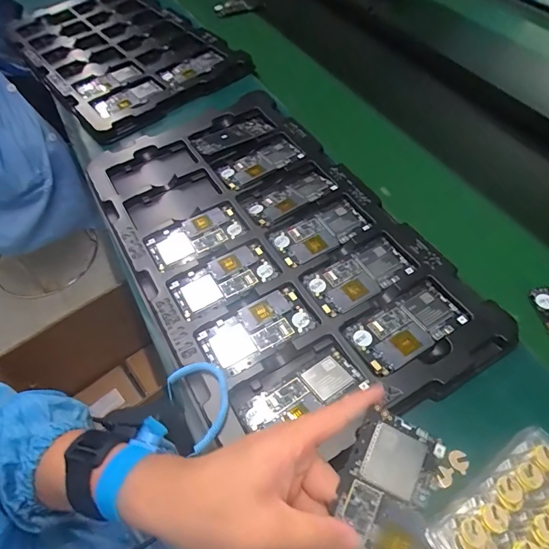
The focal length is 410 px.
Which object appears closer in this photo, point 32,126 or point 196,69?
point 196,69

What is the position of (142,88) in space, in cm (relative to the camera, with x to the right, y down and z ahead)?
(-24.7, -34.7, 76.9)

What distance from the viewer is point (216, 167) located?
621mm

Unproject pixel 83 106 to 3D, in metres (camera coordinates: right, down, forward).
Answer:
(-0.351, -0.308, 0.755)

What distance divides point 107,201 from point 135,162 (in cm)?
10.1

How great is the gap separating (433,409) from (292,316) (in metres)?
0.17

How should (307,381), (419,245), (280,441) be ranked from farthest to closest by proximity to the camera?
(419,245) > (307,381) > (280,441)

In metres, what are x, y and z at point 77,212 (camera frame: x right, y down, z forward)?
(-0.543, -0.171, 1.125)

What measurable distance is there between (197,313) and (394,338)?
0.730 feet

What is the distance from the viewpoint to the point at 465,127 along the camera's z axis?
3.237 feet

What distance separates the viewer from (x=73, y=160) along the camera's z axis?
1.09 meters

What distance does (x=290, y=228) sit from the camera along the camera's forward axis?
543 mm

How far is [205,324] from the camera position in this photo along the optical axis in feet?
1.54

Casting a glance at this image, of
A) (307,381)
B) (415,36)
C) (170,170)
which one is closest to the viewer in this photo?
(307,381)

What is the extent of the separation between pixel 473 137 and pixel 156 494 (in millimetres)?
1015

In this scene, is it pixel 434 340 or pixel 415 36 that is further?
pixel 415 36

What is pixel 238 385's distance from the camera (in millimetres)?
428

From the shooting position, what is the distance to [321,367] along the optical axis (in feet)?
1.42

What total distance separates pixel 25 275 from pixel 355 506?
145.7 cm

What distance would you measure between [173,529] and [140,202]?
0.46 meters

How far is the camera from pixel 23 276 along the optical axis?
1402mm

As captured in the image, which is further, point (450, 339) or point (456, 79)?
point (456, 79)

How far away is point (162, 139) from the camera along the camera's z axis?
2.174ft
